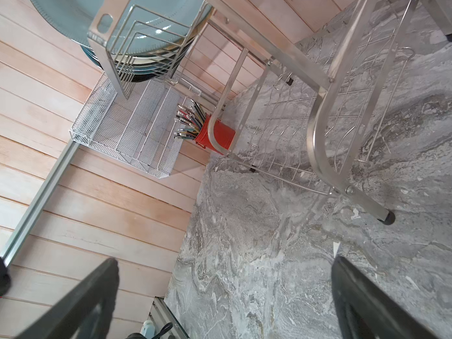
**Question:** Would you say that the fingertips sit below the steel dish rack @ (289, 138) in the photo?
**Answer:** yes

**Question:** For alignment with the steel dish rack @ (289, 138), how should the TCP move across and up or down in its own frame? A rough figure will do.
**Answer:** 15cm to the right, 11cm down

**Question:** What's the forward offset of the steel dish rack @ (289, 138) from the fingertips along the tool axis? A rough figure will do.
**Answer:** 36cm

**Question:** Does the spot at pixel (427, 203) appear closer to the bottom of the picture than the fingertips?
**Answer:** no

